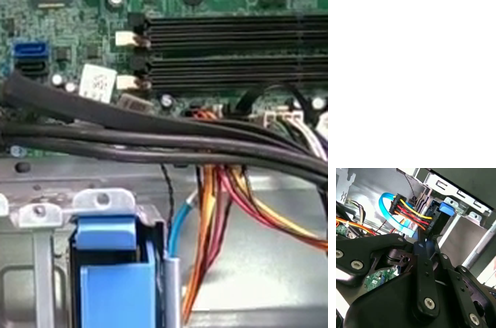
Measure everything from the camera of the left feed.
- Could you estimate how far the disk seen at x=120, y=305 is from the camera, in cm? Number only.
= 16.1
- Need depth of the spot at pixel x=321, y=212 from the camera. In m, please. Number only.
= 0.326
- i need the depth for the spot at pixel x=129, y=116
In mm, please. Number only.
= 233
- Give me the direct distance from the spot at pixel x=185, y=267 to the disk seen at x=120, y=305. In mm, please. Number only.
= 161
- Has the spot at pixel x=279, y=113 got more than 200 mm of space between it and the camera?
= yes
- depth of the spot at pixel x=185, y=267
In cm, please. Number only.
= 31.9
